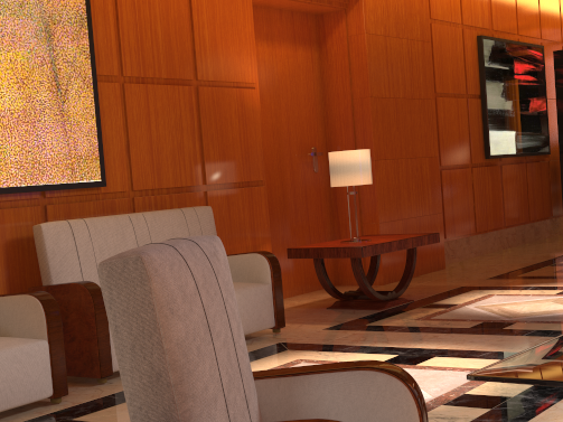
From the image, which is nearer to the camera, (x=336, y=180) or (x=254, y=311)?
(x=254, y=311)

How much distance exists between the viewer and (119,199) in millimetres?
6849

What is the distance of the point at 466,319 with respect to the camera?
6.98m

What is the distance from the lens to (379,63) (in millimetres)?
9561

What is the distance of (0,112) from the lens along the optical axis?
5998mm

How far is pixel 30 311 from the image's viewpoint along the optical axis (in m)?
5.17

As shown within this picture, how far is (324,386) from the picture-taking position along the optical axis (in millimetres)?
2538

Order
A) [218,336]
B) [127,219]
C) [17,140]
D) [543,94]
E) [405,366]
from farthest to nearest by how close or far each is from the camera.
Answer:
[543,94]
[127,219]
[17,140]
[405,366]
[218,336]

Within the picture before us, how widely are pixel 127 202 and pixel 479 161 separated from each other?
5875mm

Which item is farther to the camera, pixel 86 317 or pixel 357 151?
pixel 357 151

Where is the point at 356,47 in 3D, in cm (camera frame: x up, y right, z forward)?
(154, 71, 943)

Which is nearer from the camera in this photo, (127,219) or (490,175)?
(127,219)

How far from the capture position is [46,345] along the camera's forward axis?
16.8 feet

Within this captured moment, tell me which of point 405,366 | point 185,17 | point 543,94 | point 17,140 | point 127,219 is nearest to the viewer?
point 405,366

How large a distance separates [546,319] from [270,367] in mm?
2102

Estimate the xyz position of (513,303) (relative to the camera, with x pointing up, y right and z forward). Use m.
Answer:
(-0.71, 1.77, 7.57)

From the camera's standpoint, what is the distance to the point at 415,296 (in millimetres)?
8477

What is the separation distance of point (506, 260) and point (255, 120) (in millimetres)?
4076

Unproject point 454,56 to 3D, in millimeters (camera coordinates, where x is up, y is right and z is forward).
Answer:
(1740, 1956, 11246)

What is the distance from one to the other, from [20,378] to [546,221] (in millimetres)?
9845

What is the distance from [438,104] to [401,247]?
3.41m

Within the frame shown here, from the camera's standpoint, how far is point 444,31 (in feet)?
36.3

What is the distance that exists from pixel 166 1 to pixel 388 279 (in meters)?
3.63
